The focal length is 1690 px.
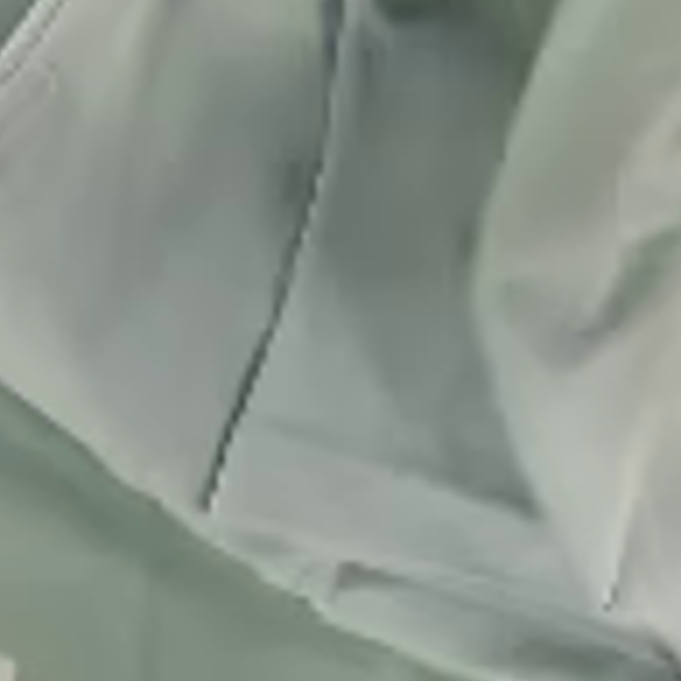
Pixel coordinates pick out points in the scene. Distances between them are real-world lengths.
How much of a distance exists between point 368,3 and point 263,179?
1.89 inches

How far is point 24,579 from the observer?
329mm

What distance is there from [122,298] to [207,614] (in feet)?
0.225

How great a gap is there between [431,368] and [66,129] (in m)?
0.100

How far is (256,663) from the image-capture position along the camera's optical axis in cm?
35.8

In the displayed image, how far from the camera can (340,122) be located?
1.243ft

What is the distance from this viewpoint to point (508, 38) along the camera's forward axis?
1.321ft

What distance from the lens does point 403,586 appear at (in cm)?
38.1

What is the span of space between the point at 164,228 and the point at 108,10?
0.148 ft

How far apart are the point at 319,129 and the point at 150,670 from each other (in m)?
0.123

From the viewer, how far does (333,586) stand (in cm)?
37.1

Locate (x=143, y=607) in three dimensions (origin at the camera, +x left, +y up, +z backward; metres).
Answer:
(0.040, -0.055, -0.344)

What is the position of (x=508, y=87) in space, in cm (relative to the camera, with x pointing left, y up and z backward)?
(-3.8, 5.7, -40.2)

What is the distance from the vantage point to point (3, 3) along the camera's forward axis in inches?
13.24

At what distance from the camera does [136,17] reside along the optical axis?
13.89 inches

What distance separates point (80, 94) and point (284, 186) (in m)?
0.051

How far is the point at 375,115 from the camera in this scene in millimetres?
384

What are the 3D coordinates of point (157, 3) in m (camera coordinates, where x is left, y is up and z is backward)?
(0.038, 0.069, -0.356)
